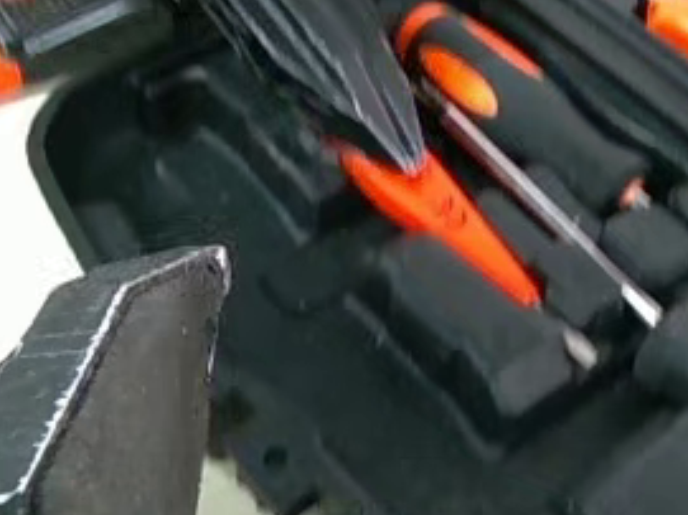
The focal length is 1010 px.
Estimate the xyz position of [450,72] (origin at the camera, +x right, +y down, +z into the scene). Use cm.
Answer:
(2.9, -4.9, 26.5)

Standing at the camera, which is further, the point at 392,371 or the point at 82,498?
the point at 392,371

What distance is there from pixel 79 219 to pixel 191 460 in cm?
15.4

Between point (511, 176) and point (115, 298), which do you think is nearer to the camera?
point (115, 298)

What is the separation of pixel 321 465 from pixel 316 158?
0.285 ft

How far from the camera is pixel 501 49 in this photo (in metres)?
0.266

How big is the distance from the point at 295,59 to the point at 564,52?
0.250 feet

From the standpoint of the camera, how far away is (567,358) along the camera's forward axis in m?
0.212

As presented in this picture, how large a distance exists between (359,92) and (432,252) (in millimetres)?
42

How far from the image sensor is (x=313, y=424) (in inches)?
7.76

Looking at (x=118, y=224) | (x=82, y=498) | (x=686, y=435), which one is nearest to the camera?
(x=82, y=498)

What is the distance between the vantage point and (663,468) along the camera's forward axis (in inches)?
7.45

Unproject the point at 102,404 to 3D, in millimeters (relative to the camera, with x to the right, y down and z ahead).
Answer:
(-16, 10, 72)

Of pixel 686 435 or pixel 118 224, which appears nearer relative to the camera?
pixel 686 435

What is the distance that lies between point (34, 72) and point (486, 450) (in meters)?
0.172

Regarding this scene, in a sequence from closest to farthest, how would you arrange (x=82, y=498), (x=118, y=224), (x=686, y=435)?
(x=82, y=498) → (x=686, y=435) → (x=118, y=224)

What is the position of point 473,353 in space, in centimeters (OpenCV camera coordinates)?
(2.8, 2.0, 21.0)

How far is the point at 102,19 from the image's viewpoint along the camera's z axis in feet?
0.981

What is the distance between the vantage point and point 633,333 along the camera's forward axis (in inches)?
8.72

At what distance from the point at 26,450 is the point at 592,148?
20.3 cm

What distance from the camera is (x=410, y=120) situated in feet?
0.791

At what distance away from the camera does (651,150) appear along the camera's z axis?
0.810 ft

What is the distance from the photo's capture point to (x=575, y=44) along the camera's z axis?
26.4 cm
